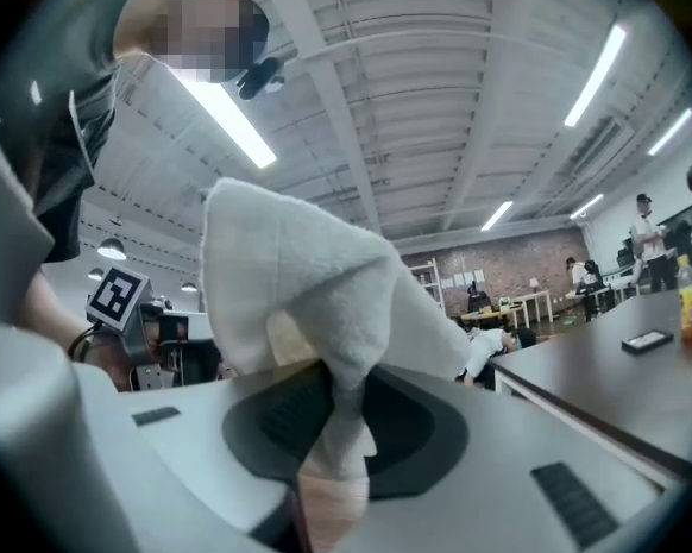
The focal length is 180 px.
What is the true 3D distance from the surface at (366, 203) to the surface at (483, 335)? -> 2.26 metres
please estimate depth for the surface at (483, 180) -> 2.54 metres
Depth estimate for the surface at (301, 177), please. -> 2.36 metres
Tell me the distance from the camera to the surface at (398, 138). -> 1.81 metres
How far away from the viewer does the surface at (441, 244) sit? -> 4.19 metres
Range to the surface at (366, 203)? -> 2.61 metres
